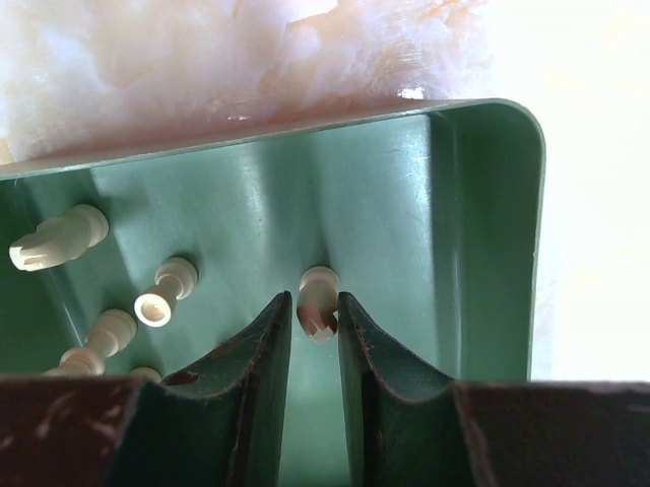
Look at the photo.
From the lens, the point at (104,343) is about 0.16m away.
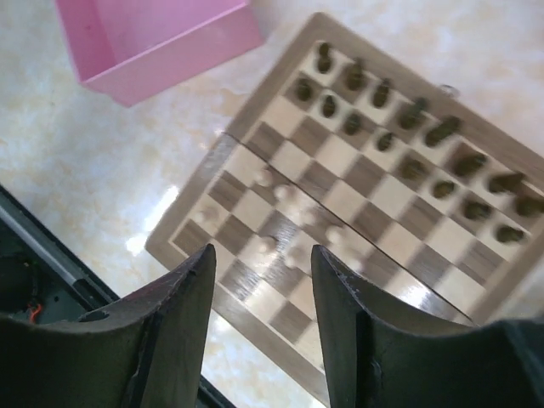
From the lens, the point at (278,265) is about 0.31m away.
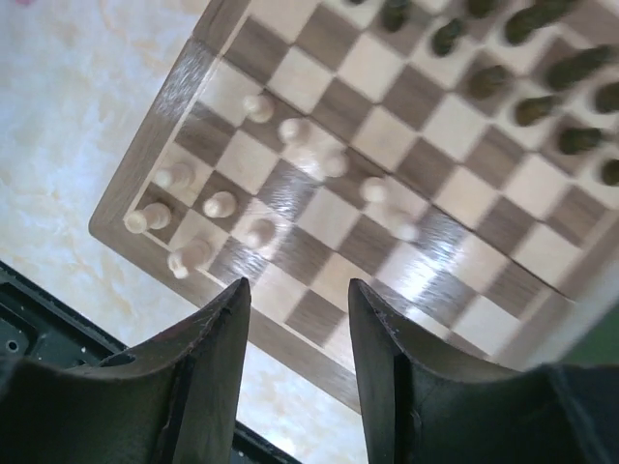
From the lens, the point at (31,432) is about 0.03m away.
